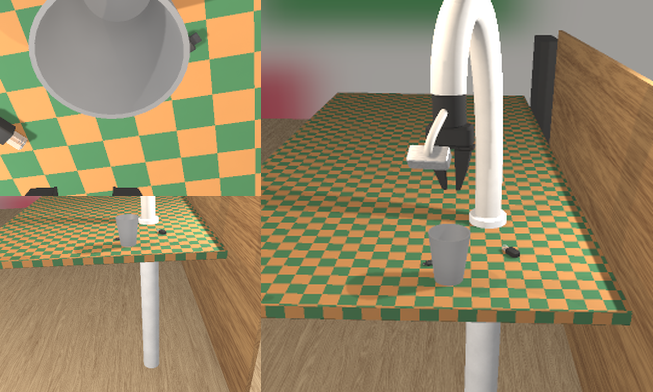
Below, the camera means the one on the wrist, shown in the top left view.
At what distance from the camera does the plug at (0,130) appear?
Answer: Estimated at 13.2 inches.
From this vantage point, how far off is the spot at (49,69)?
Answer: Close to 8.2 inches.
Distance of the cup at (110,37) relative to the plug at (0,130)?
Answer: roughly 5.5 inches
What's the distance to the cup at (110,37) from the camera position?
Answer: Depth: 10.5 inches.
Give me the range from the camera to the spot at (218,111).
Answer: Estimated at 13.3 inches.
